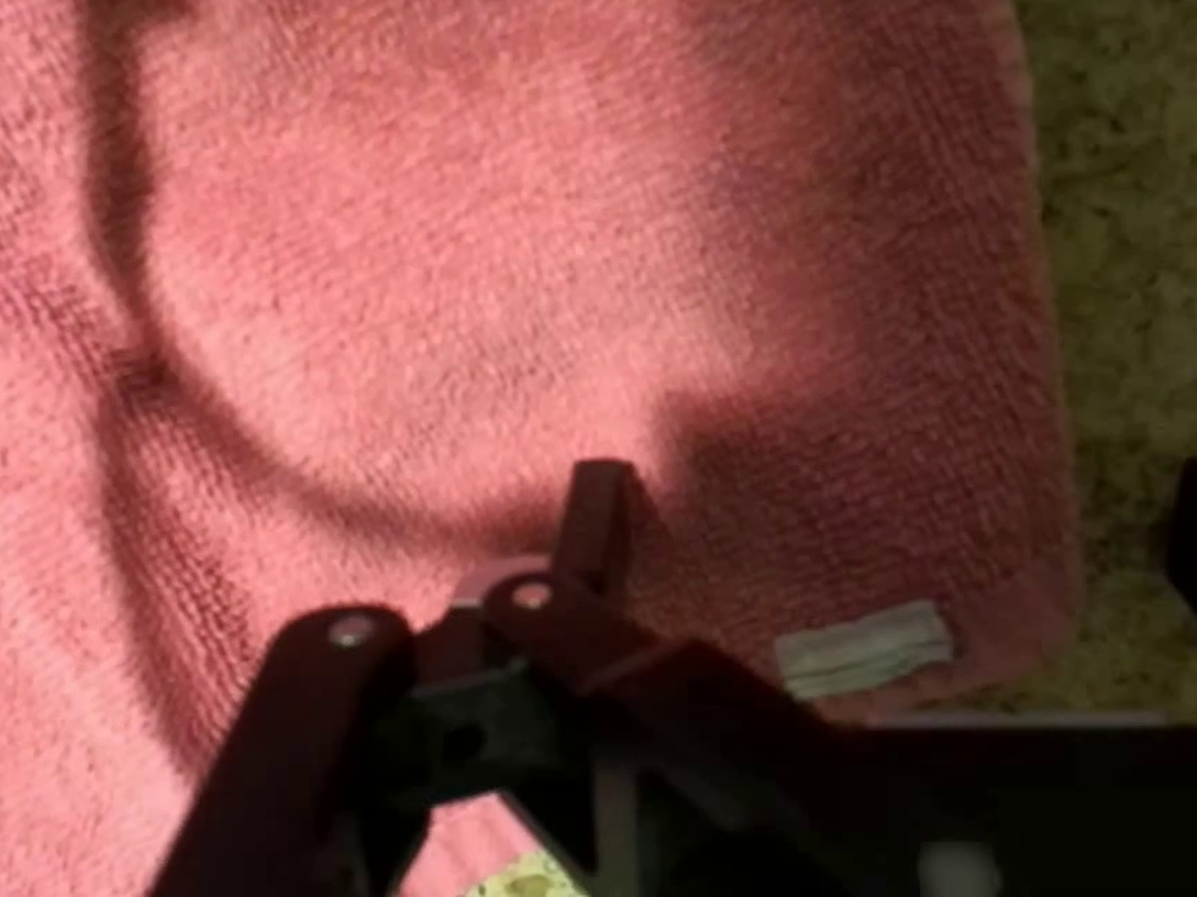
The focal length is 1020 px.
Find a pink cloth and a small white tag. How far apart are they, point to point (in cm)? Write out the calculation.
Pink cloth: at (367, 202), depth ≈ 15.0 cm
Small white tag: at (854, 656), depth ≈ 15.3 cm
Offset in the image plane ≈ 9.9 cm
Depth offset = 15.3 - 15.0 = 0.3 cm
Straight-line distance = √(offset in the image plane² + depth offset²) = √(9.9² + 0.3²) = 9.9 cm
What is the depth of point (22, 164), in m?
0.146
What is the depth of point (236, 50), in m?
0.146
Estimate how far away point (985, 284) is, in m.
0.147
